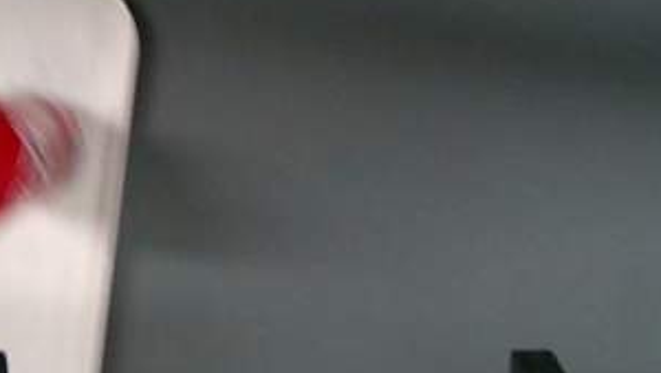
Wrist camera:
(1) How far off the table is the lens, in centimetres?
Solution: 41.8 centimetres
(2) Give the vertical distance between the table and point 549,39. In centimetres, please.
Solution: 0.0 centimetres
